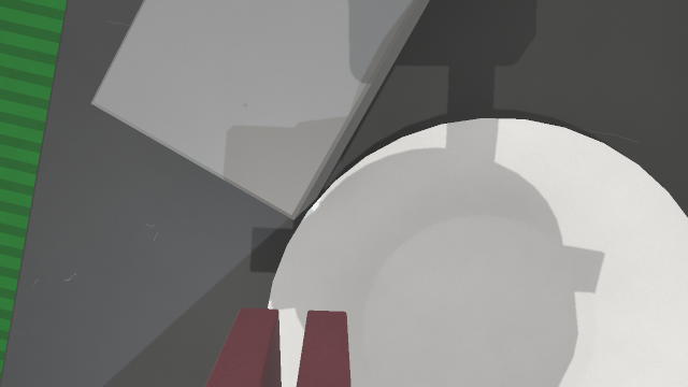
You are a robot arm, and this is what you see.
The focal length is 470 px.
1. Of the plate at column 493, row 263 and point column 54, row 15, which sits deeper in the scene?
point column 54, row 15
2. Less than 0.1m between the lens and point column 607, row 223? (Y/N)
N.
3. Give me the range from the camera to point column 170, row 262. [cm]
17.5
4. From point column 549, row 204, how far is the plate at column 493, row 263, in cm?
2.8
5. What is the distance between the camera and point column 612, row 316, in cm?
16.4
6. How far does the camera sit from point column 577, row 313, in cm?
16.7
